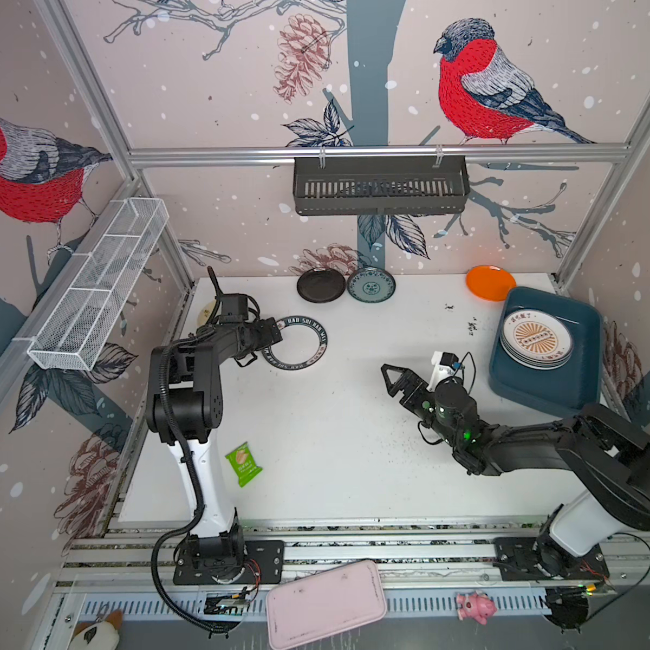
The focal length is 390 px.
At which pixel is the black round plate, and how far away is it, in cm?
(320, 286), 130.8 cm
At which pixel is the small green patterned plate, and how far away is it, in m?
(368, 284), 1.211 m
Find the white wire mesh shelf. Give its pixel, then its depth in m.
(70, 338), 0.706 m
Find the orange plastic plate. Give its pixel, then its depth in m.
(493, 284), 1.205 m
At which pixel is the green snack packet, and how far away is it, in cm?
(241, 458), 86.1 cm
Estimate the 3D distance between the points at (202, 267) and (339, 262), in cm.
43.0
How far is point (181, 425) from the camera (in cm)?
55.3
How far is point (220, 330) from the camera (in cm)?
76.5
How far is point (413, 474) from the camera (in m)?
0.86
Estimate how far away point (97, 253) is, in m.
0.80
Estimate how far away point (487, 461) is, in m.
0.66
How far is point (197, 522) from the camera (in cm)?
61.8
